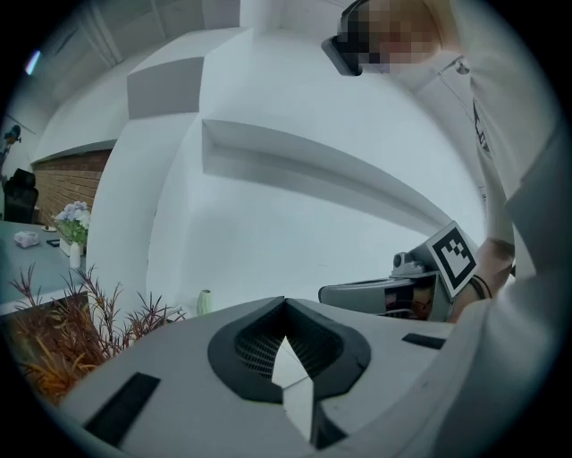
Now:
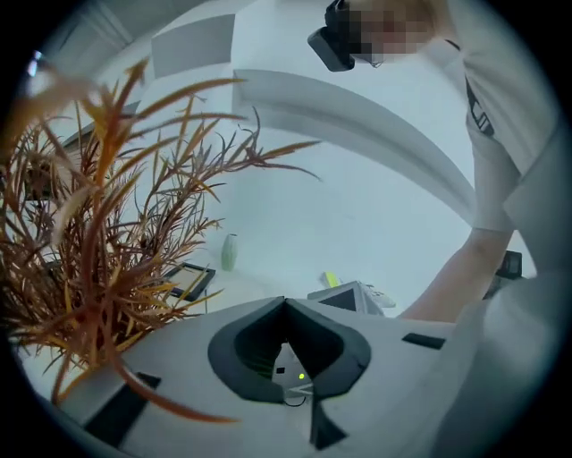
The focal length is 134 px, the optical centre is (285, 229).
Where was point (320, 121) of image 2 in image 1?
[291, 171]
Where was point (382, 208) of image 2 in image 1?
[353, 253]
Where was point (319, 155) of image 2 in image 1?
[289, 207]
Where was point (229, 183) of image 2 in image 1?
[202, 237]
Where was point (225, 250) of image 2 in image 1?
[200, 305]
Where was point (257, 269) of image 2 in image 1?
hidden
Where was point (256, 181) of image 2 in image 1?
[228, 235]
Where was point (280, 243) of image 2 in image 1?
[253, 294]
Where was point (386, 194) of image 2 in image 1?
[357, 239]
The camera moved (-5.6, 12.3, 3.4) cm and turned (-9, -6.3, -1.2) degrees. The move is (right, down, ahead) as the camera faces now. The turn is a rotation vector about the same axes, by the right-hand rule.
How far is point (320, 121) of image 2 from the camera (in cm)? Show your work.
In image 1: (291, 171)
Lens distortion: too large to triangulate
Depth ≈ 47.7 cm
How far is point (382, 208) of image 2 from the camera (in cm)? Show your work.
In image 1: (353, 253)
Lens distortion: too large to triangulate
Depth ≈ 53.0 cm
